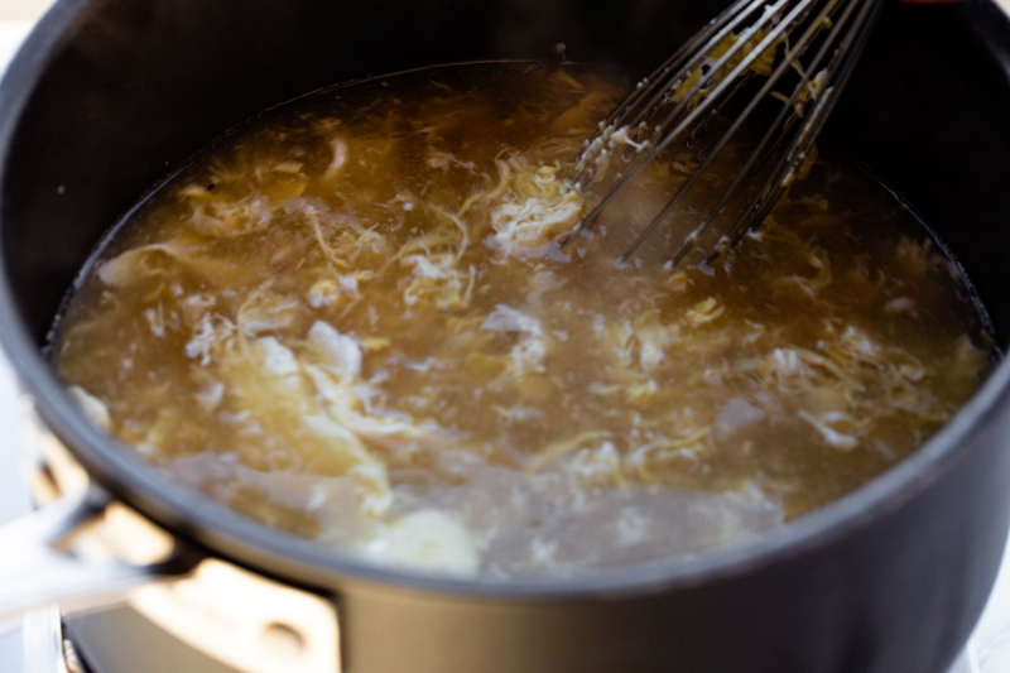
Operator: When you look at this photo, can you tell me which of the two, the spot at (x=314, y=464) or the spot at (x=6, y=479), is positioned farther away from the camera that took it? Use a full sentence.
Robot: Comparing how far the spot at (x=314, y=464) and the spot at (x=6, y=479) are from the camera, the farther is the spot at (x=6, y=479).
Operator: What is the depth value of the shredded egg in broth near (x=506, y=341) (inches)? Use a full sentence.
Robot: Relative to the camera, the shredded egg in broth near (x=506, y=341) sits at a depth of 13.5 inches.
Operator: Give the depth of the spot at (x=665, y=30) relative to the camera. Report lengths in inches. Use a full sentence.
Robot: Looking through the camera, the spot at (x=665, y=30) is about 16.1 inches away.
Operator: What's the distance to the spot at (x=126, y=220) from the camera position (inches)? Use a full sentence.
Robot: In camera coordinates, the spot at (x=126, y=220) has a depth of 14.6 inches.
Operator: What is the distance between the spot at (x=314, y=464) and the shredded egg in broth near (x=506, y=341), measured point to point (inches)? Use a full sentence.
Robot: Measured in 3D, the distance from the spot at (x=314, y=464) to the shredded egg in broth near (x=506, y=341) is 2.0 inches.
